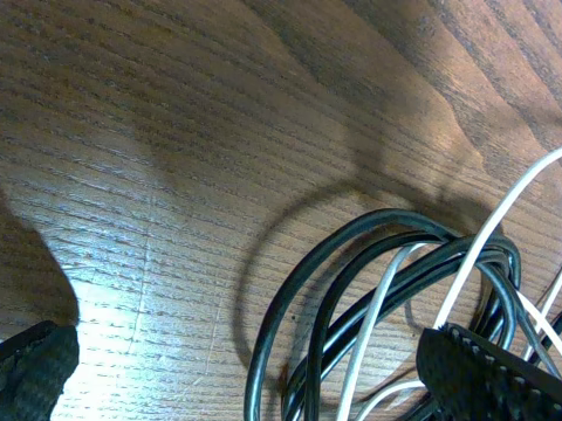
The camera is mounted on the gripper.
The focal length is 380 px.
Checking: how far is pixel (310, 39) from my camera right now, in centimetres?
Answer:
About 9.9 centimetres from the camera.
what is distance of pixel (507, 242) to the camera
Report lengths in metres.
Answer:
Roughly 0.159 metres from the viewpoint.
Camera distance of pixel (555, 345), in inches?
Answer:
Maybe 9.2 inches.
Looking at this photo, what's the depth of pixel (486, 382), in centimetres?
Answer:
The depth is 8.0 centimetres.
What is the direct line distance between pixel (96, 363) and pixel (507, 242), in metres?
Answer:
I get 0.156 metres.
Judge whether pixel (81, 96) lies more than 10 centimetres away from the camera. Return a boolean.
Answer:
False
